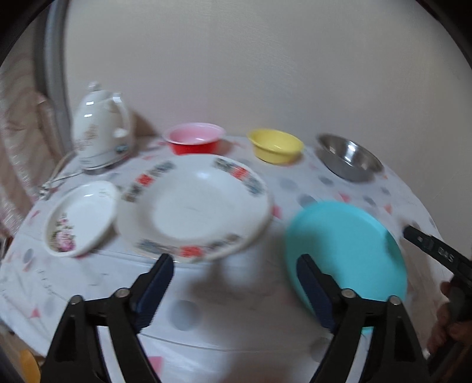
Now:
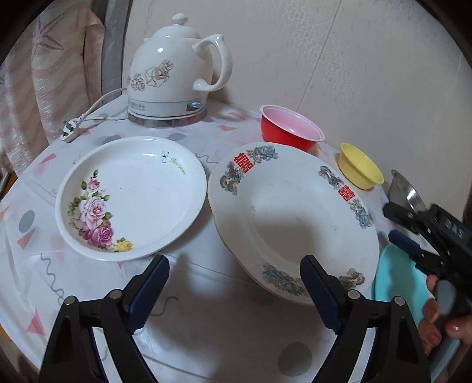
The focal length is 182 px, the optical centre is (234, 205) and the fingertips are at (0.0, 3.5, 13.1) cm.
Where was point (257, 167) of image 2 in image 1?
[158, 179]
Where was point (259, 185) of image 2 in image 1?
[161, 191]
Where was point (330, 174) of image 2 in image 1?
[225, 163]
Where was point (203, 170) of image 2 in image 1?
[118, 194]
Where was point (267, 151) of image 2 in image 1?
[165, 166]
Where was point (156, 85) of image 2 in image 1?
[91, 144]
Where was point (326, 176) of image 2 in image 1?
[221, 167]
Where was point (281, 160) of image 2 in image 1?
[179, 168]
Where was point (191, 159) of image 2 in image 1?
[113, 189]
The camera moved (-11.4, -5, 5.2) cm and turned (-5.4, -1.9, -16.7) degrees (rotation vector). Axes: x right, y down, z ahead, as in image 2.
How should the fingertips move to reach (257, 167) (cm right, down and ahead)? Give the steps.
Match in image 1: (158, 179)
Lens distortion: too large to triangulate
Depth ≈ 20.0 cm
Right of the camera = (x − centre x) × depth / focal length = (257 − 234) × 20.0 / 182 = 2.5 cm
Down from the camera = (y − centre y) × depth / focal length = (167 − 205) × 20.0 / 182 = -4.2 cm
From the fingertips = (right, down, depth) − fingertips = (2.5, -4.2, 20.0) − (0.0, 3.5, 13.1) = (2.5, -7.7, 6.9) cm
Is that point where the fingertips would close? no
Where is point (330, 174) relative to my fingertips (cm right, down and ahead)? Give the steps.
Match in image 1: (225, 163)
Lens distortion: too large to triangulate
Depth ≈ 22.2 cm
Right of the camera ≈ 13.2 cm
Down from the camera ≈ -4.3 cm
From the fingertips = (right, down, depth) − fingertips = (13.2, -4.3, 22.2) − (0.0, 3.5, 13.1) = (13.2, -7.8, 9.1) cm
Is that point where the fingertips would close? no
